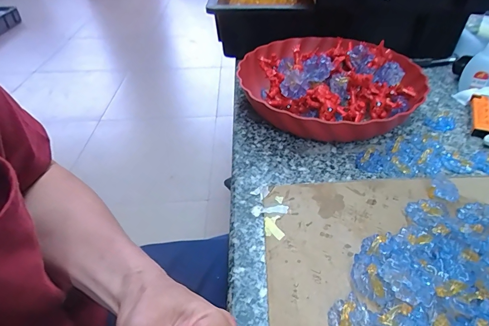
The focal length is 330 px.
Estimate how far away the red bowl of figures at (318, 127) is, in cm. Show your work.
Edge pixels: (239, 84), (428, 84)
Real size ≈ 25.3 cm
Size in pixels = 428 - 239 = 189 px
Distance from the camera = focal length · real size / size in pixels = 330 · 25.3 / 189 = 44.2 cm
